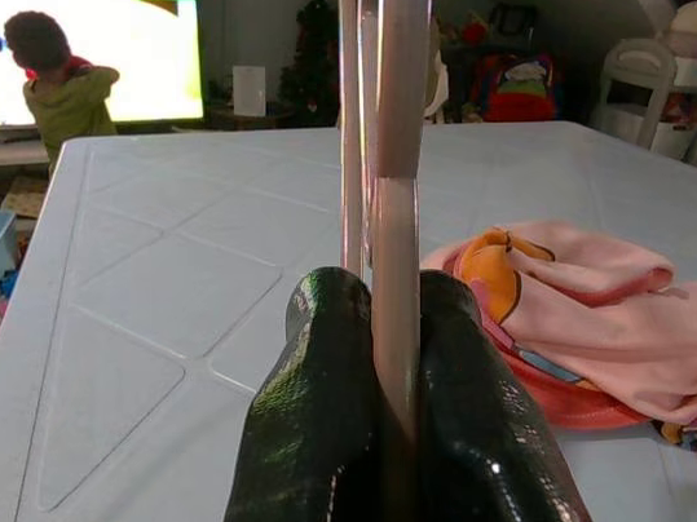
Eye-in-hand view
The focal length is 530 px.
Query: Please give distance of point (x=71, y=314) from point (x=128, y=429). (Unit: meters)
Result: It's about 0.106 meters.
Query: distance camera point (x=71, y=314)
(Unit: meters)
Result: I'd say 0.302 meters.
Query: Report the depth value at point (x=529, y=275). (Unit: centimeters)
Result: Somewhere near 28.9 centimeters.
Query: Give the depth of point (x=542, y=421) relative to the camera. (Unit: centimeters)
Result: Its depth is about 6.2 centimeters.
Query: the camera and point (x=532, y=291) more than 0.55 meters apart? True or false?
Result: False
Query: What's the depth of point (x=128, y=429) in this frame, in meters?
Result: Roughly 0.229 meters from the viewpoint.
